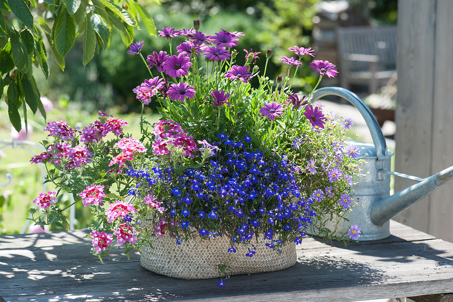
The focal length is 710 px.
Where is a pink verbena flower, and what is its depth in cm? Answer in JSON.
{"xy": [119, 210], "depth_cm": 130.7}
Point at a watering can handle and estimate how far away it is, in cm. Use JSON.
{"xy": [363, 112], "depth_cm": 159.4}
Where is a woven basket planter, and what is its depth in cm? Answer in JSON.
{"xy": [211, 257], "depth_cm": 138.9}
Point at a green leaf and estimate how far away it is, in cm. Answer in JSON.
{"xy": [89, 42], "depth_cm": 142.1}
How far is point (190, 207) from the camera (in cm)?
134.1
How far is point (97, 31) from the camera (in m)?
1.39
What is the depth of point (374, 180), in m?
1.60
